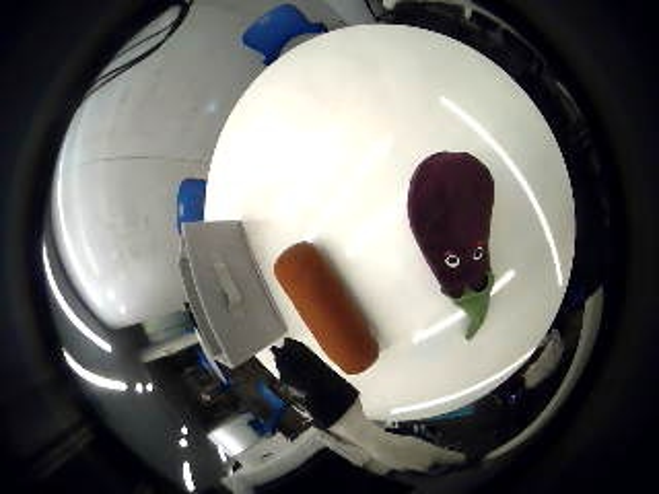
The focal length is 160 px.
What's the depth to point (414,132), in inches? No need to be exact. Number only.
6
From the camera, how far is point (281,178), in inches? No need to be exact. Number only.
12
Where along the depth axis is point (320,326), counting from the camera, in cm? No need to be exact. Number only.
19
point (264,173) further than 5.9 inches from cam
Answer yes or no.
yes
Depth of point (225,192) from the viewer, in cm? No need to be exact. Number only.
45
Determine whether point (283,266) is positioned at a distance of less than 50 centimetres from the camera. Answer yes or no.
yes
